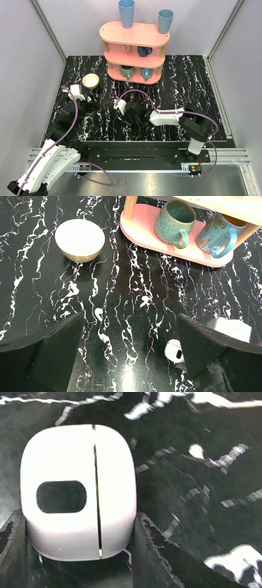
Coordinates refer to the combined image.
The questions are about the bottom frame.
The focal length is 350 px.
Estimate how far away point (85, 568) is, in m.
0.161
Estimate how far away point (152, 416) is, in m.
0.159
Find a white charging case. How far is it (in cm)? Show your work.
Pixel: (77, 493)
Opposite edges: (76, 426), (81, 559)
Apparent size = sqrt((81 - 76)**2 + (559 - 426)**2) = 133 px
True size ~ 5.1 cm
Depth = focal length * true size / apparent size = 350 * 5.1 / 133 = 13.4 cm
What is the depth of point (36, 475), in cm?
12.9
